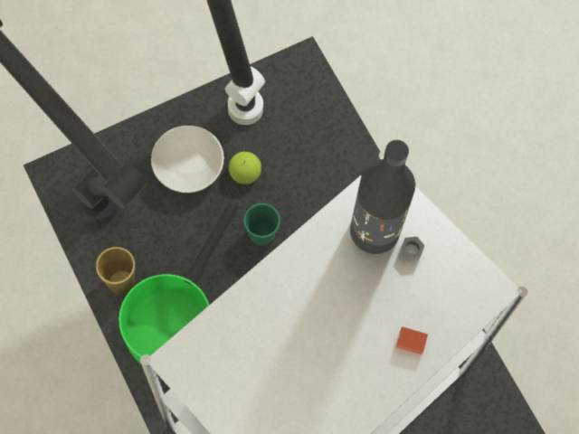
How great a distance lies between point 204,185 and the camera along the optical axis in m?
2.37

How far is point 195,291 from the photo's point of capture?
2.25 metres

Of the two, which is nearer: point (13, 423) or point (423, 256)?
point (423, 256)

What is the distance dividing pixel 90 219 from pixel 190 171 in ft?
0.73

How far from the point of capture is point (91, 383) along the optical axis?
300.9 centimetres

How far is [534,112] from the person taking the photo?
330.4 cm

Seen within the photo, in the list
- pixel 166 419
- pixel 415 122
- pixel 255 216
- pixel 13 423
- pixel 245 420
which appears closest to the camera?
pixel 245 420

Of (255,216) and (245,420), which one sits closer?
(245,420)

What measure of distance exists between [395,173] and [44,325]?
1736mm

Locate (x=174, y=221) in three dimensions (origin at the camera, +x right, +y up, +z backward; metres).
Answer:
(-0.230, -0.010, -2.367)

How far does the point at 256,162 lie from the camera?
7.740 ft

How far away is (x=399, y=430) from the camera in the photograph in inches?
87.59

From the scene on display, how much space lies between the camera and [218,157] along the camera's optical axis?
2.39 meters

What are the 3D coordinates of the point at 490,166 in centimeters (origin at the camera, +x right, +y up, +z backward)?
(54.9, 13.7, -324.4)

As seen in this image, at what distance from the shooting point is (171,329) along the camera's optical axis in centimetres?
228.6

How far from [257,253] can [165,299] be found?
20.3cm

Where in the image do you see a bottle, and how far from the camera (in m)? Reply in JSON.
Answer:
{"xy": [383, 201], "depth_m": 1.590}

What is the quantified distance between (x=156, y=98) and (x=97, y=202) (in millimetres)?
1073

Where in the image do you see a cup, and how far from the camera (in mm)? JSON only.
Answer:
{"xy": [117, 269], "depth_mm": 2315}
